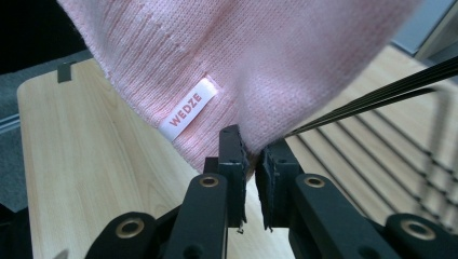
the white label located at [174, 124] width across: 0.5 in.
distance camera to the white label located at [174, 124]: 5.6 in.
